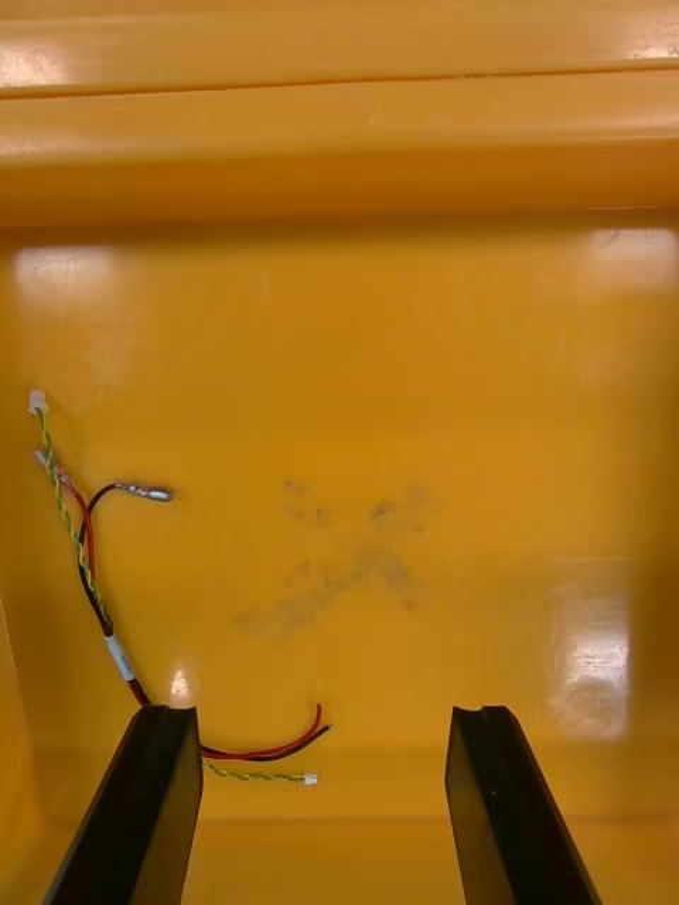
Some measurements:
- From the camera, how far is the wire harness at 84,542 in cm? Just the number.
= 22.6
